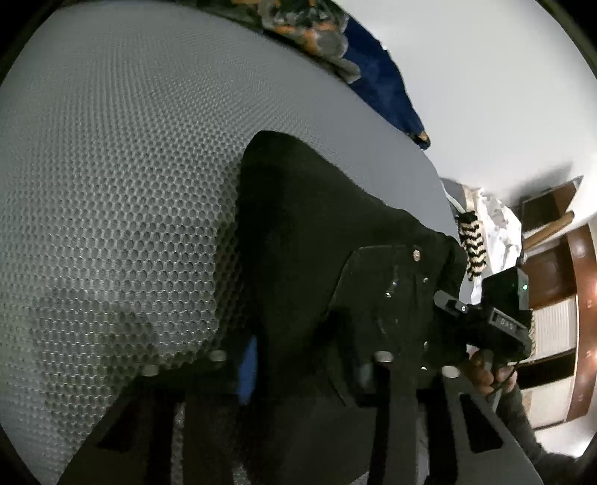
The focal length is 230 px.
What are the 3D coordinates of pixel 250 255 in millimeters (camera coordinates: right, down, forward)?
(-26, 2, 122)

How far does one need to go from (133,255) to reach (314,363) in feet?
0.381

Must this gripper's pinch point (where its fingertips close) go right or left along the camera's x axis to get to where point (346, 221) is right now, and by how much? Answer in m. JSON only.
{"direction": "right", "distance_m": 0.029}

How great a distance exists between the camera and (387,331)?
0.525 feet

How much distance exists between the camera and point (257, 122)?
0.599 ft

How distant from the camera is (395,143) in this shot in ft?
1.366

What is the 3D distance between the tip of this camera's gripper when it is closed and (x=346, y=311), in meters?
0.030

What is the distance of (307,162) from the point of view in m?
0.128

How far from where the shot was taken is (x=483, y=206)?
0.903 m

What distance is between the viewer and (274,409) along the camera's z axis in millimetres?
104

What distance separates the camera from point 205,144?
0.473 ft

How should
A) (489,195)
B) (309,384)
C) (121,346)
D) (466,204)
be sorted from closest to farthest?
(121,346) < (309,384) < (466,204) < (489,195)

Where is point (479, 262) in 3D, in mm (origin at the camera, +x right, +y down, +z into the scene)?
(735, 42, 724)

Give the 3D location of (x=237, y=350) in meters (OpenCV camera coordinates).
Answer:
(-0.024, 0.039, 0.084)

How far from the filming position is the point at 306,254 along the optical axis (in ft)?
0.413

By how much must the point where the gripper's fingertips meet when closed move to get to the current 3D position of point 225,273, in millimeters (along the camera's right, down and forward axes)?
(-43, -22, 1)

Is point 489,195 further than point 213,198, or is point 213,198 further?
point 489,195

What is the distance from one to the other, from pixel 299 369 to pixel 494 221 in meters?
1.388

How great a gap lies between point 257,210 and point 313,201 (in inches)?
1.25

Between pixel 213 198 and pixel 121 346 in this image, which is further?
pixel 213 198

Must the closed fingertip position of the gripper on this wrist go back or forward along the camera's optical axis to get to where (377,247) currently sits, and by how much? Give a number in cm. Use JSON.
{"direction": "forward", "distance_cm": 2.5}

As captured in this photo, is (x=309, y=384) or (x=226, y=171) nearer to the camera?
(x=309, y=384)

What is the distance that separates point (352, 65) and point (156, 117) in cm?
37.3

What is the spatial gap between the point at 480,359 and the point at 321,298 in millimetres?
250

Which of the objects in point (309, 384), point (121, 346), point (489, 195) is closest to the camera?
point (121, 346)

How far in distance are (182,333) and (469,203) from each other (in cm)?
114.2

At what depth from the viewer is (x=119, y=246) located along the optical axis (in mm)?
96
